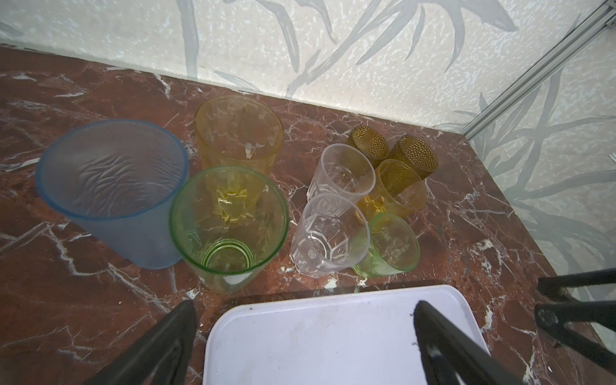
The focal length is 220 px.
Depth of the surface at [157, 234] from the viewer? A rough figure will do.
=> 170 mm.
Depth of the surface at [457, 191] from the viewer? A rough figure will do.
=> 518 mm.
Depth of the surface at [440, 70] from the viewer? A rough figure will do.
=> 533 mm.
Depth of the surface at [301, 17] from the viewer? A rough figure will do.
=> 396 mm.
Depth of the surface at [322, 124] from the viewer? A rough figure will do.
=> 474 mm.
Depth of the surface at [252, 84] from the viewer? A rough figure will do.
=> 477 mm.
How much is the distance from the surface at [313, 115] to the surface at [252, 84]? A rough figure will do.
=> 149 mm.
What is the distance between the camera and the surface at [313, 115]? A rough figure will do.
=> 480 mm.
